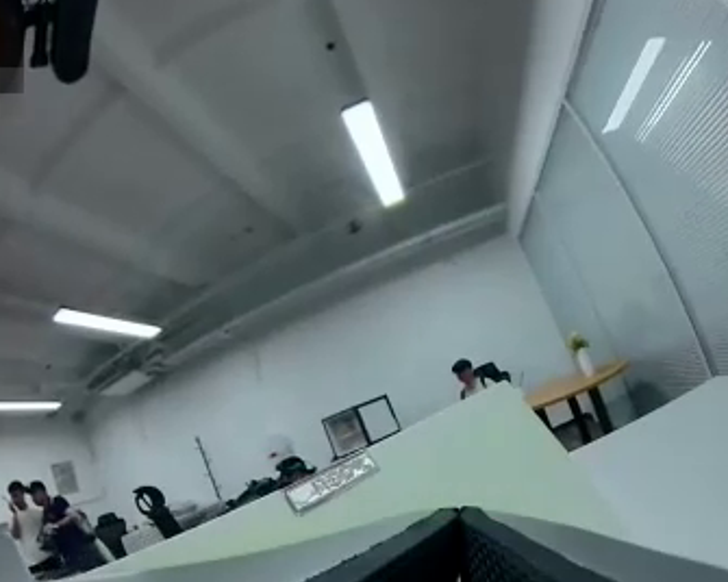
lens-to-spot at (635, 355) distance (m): 1.65
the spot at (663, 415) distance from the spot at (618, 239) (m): 1.41
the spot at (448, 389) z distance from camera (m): 3.32
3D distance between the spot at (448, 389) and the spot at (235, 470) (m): 2.86
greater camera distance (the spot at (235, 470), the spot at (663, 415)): spot at (235, 470)
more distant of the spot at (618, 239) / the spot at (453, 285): spot at (453, 285)
